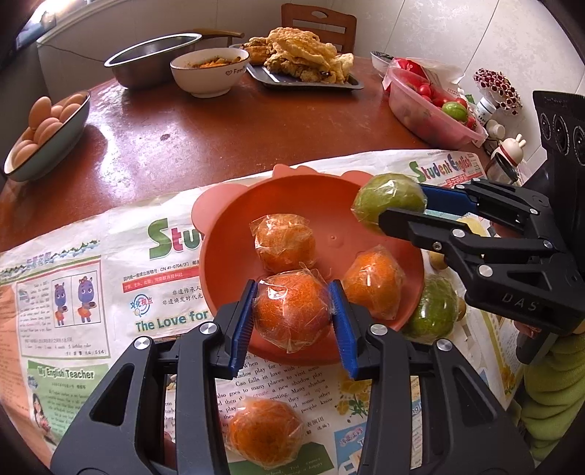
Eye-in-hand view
**What depth would a depth sensor at the camera report for the point at (214,202), in cm? Just the number.**
14.7

**If I'm looking through this camera, how far away is the point at (348,57), in cm? Just the number.**
32.3

**Is the point at (389,165) nearer the camera than the point at (135,246), or is it the reverse?**
point at (135,246)

**From this vantage point, how far off is the point at (272,104), in cm? Just the number.**
27.1

**How far away does the point at (377,83) sit from the point where this was shot, in cm? Just the number.**
40.9

**Could you estimate how far the point at (251,132) is from the camera, in cm? Just the number.**
23.3

